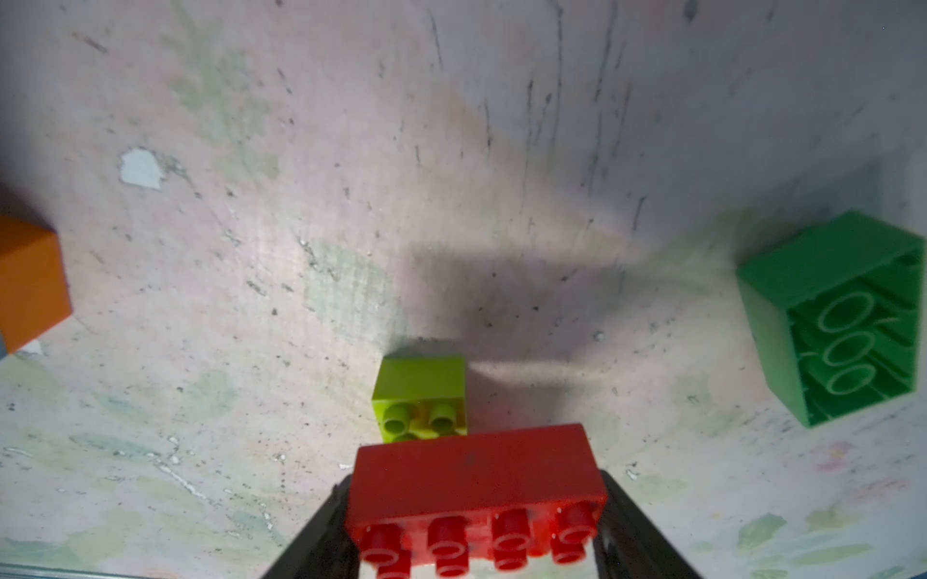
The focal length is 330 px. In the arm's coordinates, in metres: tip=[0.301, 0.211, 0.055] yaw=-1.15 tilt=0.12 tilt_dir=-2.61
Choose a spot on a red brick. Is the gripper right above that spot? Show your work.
Red brick: at (476, 481)
Spot straight below the gripper: (470, 485)
Gap right in the picture ≈ 0.001 m
Gap up in the picture ≈ 0.017 m
Picture right, in the arm's axes = (cos(yaw), sin(yaw)) = (cos(-1.15), sin(-1.15)) = (0.408, -0.913)
Picture up, in the arm's axes = (-sin(yaw), cos(yaw)) = (0.913, 0.408)
Move = gap right × picture right + gap up × picture up = 0.001 × (0.408, -0.913) + 0.017 × (0.913, 0.408) = (0.016, 0.006) m
New position = tip + move = (0.301, 0.211) + (0.016, 0.006) = (0.317, 0.217) m
Length of the move = √(0.016² + 0.006²) = 0.017 m
Lined up (within 0.02 m)? 0.017 < 0.02, so yes
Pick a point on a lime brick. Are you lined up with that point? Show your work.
Lime brick: at (418, 387)
Spot straight below the gripper: (470, 485)
Gap right in the picture ≈ -0.018 m
Gap up in the picture ≈ 0.008 m
Picture right, in the arm's axes = (cos(yaw), sin(yaw)) = (cos(-1.15), sin(-1.15)) = (0.408, -0.913)
Picture up, in the arm's axes = (-sin(yaw), cos(yaw)) = (0.913, 0.408)
Move = gap right × picture right + gap up × picture up = -0.018 × (0.408, -0.913) + 0.008 × (0.913, 0.408) = (0.000, 0.020) m
New position = tip + move = (0.301, 0.211) + (0.000, 0.020) = (0.301, 0.231) m
Length of the move = √(0.000² + 0.020²) = 0.02000 m
Lined up (within 0.02 m)? 0.02000 ≥ 0.02, so no
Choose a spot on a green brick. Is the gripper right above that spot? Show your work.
Green brick: at (826, 310)
Spot straight below the gripper: (470, 485)
Gap right in the picture ≈ 0.098 m
Gap up in the picture ≈ 0.044 m
Picture right, in the arm's axes = (cos(yaw), sin(yaw)) = (cos(-1.15), sin(-1.15)) = (0.408, -0.913)
Picture up, in the arm's axes = (-sin(yaw), cos(yaw)) = (0.913, 0.408)
Move = gap right × picture right + gap up × picture up = 0.098 × (0.408, -0.913) + 0.044 × (0.913, 0.408) = (0.080, -0.072) m
New position = tip + move = (0.301, 0.211) + (0.080, -0.072) = (0.381, 0.139) m
Length of the move = √(0.080² + (-0.072)²) = 0.108 m
Lined up (within 0.02 m)? 0.108 ≥ 0.02, so no
